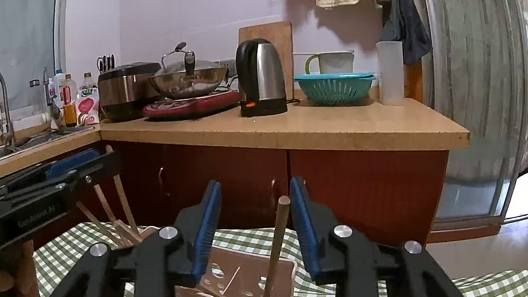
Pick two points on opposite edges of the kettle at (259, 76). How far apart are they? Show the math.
Real span ≈ 13.7 cm
Edges: (238, 79), (283, 74)
Span in the image = sqrt((283 - 238)^2 + (79 - 74)^2) = 45 px
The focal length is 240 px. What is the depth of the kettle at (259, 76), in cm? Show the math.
Distance = focal length * real span / span in the image = 240 * 13.7 / 45 = 73.1 cm
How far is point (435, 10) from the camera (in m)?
0.901
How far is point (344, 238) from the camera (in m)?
0.074
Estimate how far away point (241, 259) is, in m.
0.218
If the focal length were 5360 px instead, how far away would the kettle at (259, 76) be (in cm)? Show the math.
Distance = focal length * real span / span in the image = 5360 * 13.7 / 45 = 1631.8 cm
